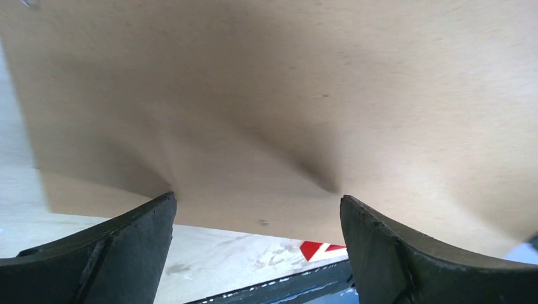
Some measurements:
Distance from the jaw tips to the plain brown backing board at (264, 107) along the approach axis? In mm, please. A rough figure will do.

12

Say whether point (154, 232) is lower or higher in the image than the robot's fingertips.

lower

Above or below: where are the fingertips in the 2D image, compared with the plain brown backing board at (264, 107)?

below

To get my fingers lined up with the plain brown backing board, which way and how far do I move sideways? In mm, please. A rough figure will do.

right 4

